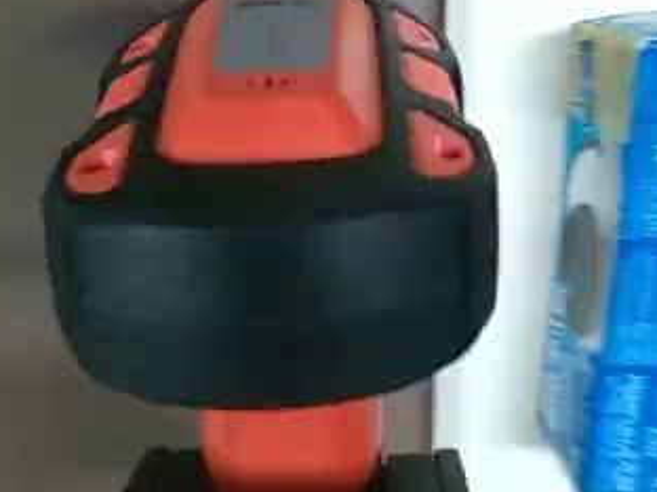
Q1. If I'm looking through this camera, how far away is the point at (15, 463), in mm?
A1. Roughly 385mm.

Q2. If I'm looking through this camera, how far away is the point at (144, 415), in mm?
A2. Roughly 371mm.

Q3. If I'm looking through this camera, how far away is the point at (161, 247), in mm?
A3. Roughly 88mm.

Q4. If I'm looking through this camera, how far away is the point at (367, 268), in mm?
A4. Roughly 89mm.

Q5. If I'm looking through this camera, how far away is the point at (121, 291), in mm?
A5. Roughly 91mm.

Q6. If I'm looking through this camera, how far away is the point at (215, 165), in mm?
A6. Roughly 96mm.

